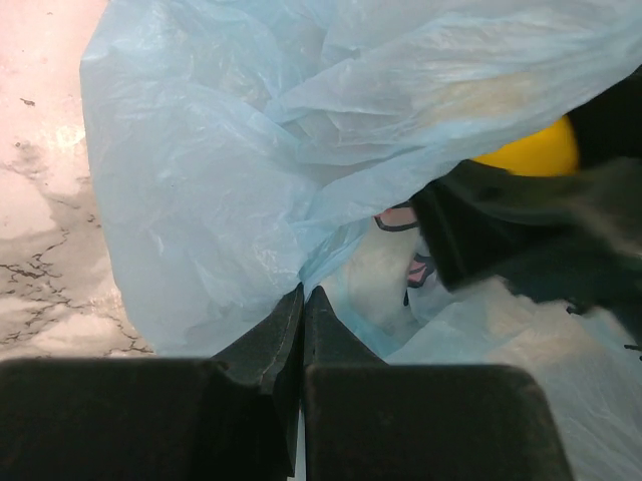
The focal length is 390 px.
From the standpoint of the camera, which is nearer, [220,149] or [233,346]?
[233,346]

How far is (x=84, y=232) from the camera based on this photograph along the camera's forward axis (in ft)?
0.711

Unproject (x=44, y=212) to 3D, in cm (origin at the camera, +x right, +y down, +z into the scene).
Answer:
(-15.0, -1.7, 20.9)

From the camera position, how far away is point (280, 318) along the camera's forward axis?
0.107 meters

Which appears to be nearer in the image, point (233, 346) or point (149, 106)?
point (233, 346)

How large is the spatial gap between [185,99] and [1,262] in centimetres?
13.2

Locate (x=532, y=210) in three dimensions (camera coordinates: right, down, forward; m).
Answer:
(0.058, -0.010, 0.108)

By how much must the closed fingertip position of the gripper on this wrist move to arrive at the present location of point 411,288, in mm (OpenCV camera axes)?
(66, 10, 117)

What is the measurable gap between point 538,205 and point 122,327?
22.6 centimetres

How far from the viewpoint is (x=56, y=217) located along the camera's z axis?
21.1 centimetres

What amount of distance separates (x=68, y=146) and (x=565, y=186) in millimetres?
228

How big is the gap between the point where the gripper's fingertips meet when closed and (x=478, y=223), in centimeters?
7.2

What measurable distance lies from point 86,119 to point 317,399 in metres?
0.225

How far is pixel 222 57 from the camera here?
0.692ft

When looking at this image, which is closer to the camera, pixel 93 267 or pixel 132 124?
pixel 132 124

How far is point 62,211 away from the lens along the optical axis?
212 mm

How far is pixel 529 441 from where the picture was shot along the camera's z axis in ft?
0.094

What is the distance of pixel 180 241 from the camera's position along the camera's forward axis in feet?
0.626

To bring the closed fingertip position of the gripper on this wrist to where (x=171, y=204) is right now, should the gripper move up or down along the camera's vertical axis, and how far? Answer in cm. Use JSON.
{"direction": "up", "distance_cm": 3.9}

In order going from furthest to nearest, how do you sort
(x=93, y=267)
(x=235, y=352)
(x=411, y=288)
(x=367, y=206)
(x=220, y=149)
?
1. (x=411, y=288)
2. (x=93, y=267)
3. (x=220, y=149)
4. (x=367, y=206)
5. (x=235, y=352)

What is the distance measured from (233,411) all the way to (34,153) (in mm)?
222

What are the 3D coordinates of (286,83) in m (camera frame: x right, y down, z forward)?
(-0.021, -0.090, 0.217)

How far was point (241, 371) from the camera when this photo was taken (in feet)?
0.234

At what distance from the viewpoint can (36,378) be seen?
0.032 metres

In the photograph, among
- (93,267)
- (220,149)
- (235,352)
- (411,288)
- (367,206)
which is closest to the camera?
(235,352)

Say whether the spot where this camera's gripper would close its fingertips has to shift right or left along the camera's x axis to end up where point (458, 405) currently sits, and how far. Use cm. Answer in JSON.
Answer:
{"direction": "right", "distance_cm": 1.7}
